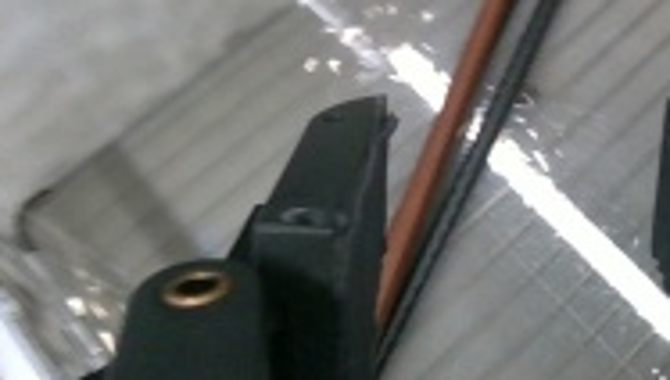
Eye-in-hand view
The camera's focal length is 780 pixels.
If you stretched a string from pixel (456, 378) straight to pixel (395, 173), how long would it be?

Approximately 5.6 centimeters.

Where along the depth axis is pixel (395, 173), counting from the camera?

Approximately 21.3 centimeters.

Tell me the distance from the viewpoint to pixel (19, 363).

Approximately 21.6 centimeters.

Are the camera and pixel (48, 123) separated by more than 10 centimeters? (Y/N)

Y.

